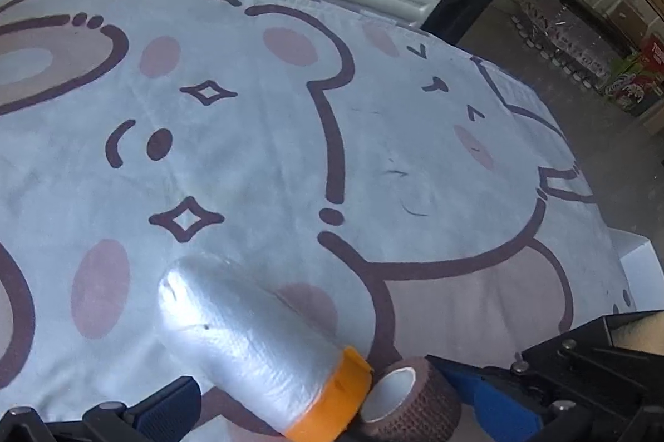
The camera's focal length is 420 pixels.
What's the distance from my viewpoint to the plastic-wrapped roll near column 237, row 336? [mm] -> Around 147 millimeters.
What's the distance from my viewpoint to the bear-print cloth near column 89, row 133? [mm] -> Around 198 millimeters.
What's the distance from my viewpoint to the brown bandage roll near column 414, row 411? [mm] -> Around 147 millimeters.
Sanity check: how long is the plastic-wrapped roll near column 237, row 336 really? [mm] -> It's about 90 millimeters long.
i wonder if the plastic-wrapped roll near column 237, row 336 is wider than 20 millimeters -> yep
